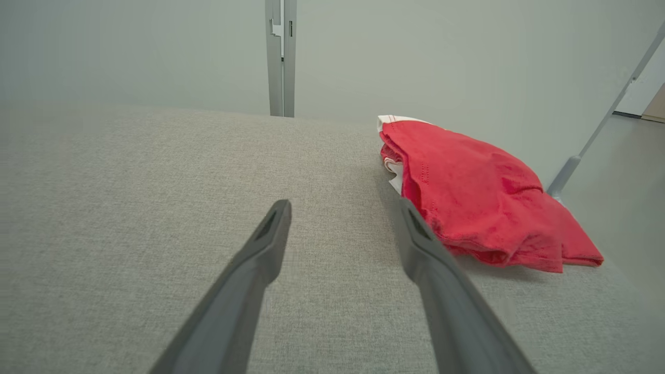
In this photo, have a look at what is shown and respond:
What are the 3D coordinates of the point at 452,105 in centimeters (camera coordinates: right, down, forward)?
(33.6, -22.4, 70.3)

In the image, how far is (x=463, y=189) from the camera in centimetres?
22.3

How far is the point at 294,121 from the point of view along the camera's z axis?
431 mm

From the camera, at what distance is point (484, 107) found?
2.325 ft

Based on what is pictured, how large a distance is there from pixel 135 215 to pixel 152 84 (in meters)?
0.594

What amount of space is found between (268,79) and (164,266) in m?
0.580

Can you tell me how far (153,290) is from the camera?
0.182m

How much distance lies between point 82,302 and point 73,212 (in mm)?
101

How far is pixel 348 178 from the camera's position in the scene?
31.5 cm

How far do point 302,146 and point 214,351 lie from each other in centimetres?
32.4

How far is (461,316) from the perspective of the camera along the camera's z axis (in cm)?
6.2

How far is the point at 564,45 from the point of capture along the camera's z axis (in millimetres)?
611

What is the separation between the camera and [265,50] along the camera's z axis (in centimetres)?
62.3

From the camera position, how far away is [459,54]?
625mm

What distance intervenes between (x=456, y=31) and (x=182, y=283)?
28.51 inches

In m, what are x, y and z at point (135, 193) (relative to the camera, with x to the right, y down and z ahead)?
(-0.198, 0.008, 0.251)

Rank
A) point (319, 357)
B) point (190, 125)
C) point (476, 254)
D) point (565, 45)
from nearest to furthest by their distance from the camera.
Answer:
point (319, 357), point (476, 254), point (190, 125), point (565, 45)

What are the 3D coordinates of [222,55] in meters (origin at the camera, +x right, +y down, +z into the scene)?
(-0.272, -0.323, 0.625)

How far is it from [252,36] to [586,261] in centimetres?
72.3

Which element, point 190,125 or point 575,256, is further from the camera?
point 190,125

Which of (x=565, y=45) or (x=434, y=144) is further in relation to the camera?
(x=565, y=45)

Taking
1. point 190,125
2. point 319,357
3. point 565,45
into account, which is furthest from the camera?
point 565,45

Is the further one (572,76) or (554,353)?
(572,76)
